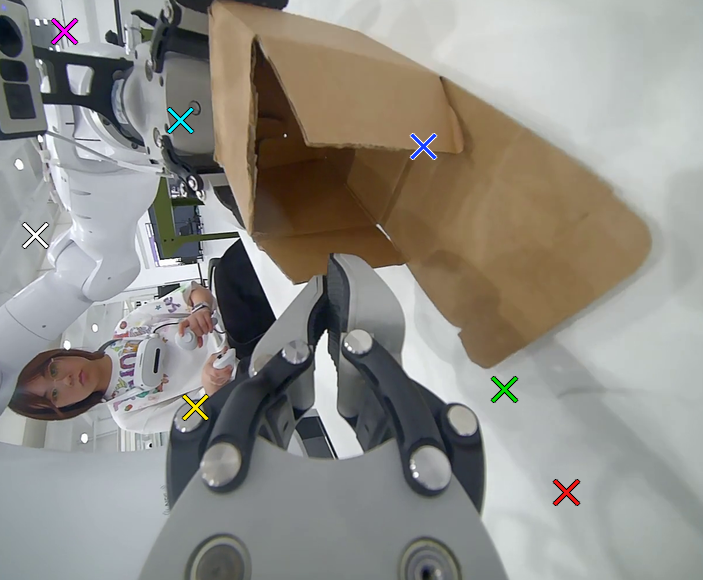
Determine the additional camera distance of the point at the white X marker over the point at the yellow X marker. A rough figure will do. about 443 cm
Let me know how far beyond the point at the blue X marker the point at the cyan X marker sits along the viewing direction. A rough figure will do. about 5 cm
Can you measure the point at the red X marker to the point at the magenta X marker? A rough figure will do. about 733 cm
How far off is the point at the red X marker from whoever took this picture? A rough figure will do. about 11 cm
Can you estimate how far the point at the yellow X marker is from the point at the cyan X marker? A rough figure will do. about 17 cm
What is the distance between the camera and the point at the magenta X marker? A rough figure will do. about 351 cm
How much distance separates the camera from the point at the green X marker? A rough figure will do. about 13 cm
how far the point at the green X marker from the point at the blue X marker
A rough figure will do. about 11 cm
